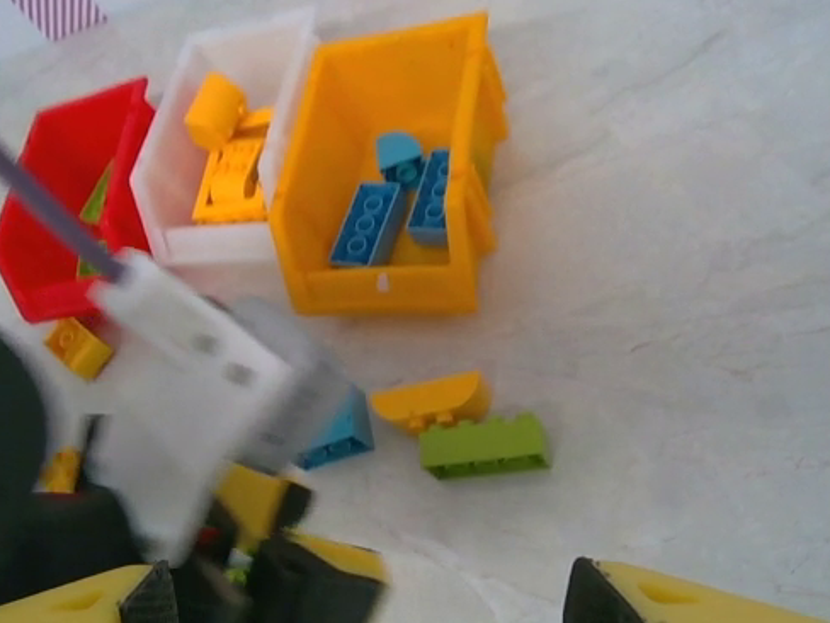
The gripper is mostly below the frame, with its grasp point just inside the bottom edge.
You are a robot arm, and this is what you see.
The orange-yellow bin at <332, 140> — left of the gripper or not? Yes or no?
yes
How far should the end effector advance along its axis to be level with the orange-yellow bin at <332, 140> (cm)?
39.9 centimetres or so.
